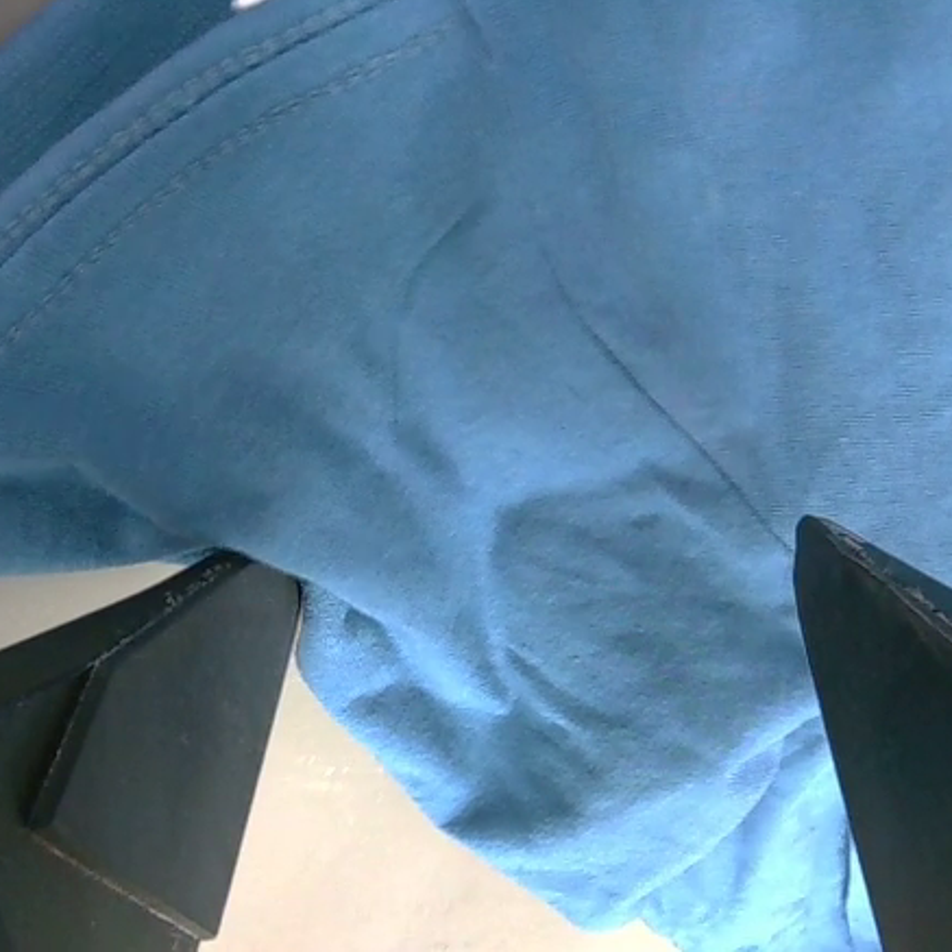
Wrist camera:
Distance from the fingertips to the cloth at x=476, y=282: 4.7 cm.
